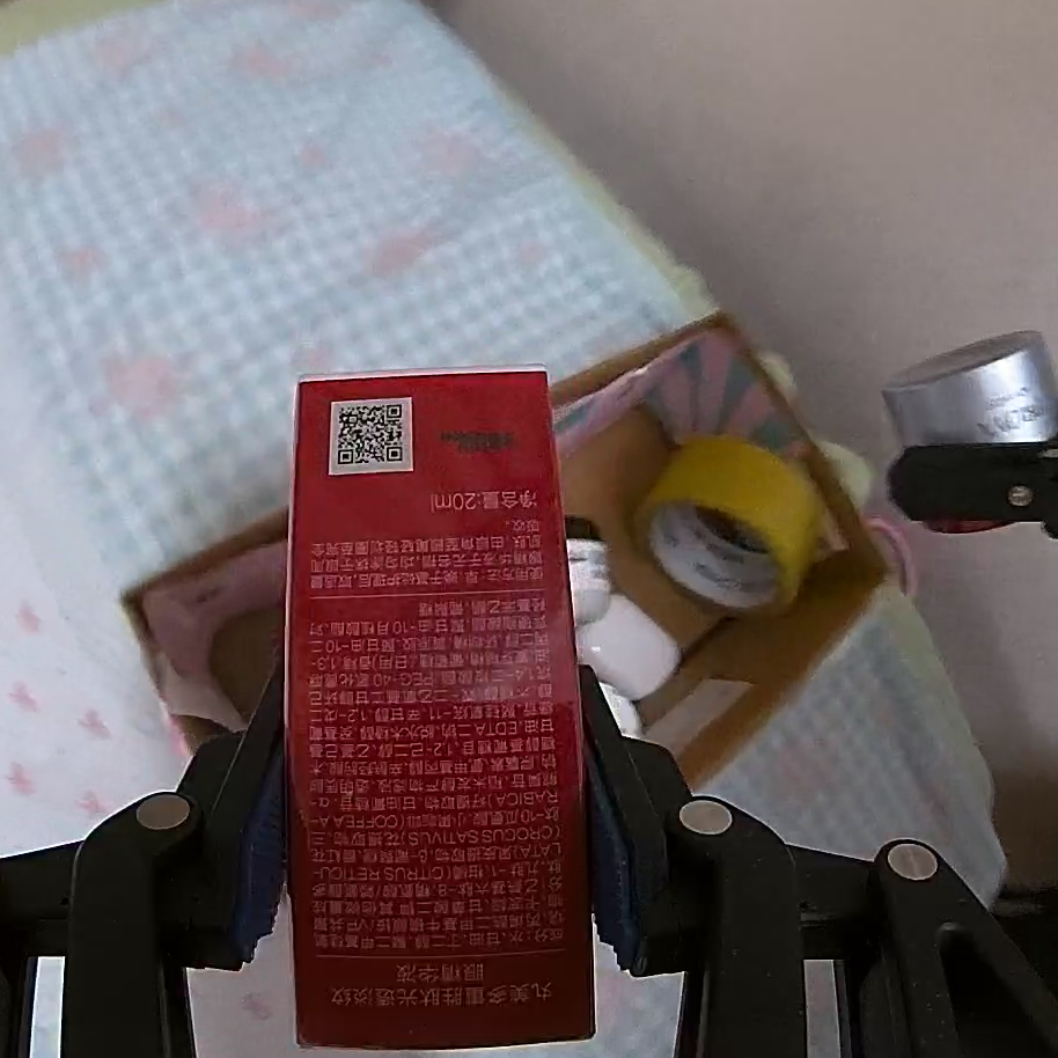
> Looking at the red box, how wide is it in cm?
4.0cm.
